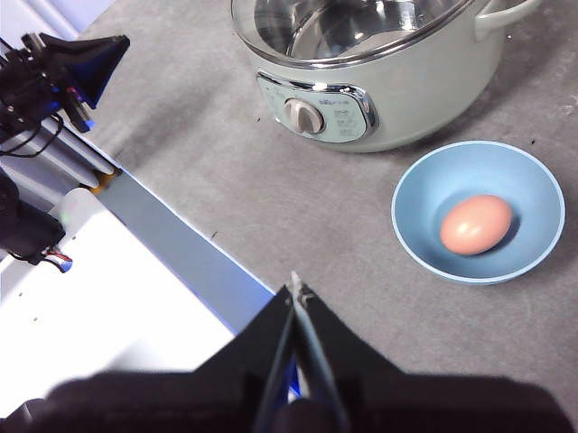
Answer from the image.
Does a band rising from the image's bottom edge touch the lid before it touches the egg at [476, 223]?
no
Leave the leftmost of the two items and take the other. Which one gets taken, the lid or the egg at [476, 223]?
the egg
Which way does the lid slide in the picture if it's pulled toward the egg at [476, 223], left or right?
right
